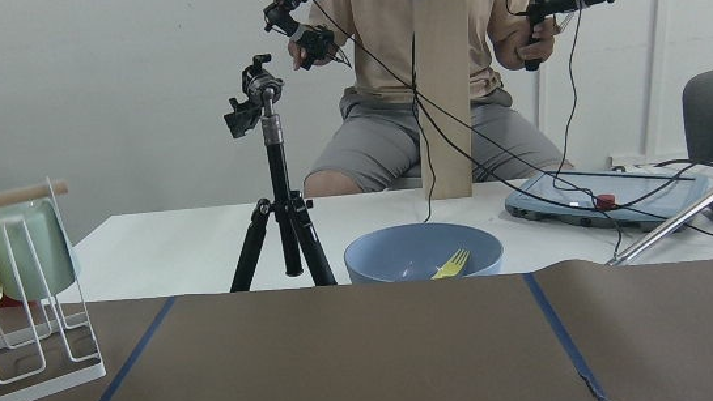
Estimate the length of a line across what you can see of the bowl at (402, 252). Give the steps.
Physical size ≈ 19.6 cm
Edge pixels: (344, 256), (501, 246)
Apparent size = √((501 - 344)² + (256 - 246)²) = 157 px
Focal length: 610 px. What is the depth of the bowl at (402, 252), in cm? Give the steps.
Depth = focal length · physical size / apparent size = 610 · 19.6 / 157 = 76.2 cm
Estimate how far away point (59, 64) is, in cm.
247.9
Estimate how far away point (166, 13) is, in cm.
238.2
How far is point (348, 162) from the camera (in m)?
1.432
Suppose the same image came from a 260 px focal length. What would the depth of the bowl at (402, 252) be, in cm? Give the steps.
Depth = focal length · physical size / apparent size = 260 · 19.6 / 157 = 32.5 cm
